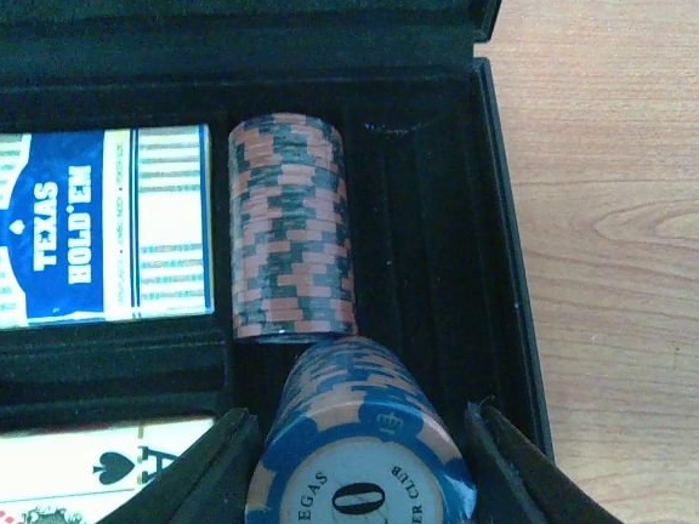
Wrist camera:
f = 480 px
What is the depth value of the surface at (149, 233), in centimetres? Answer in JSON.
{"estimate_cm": 15.6}
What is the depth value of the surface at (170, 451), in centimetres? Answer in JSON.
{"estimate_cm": 14.2}
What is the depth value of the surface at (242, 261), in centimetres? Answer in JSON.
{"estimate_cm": 14.5}
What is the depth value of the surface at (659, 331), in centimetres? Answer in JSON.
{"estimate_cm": 18.4}
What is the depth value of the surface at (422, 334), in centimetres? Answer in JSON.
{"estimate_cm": 17.1}
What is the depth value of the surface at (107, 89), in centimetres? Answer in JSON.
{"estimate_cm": 15.7}
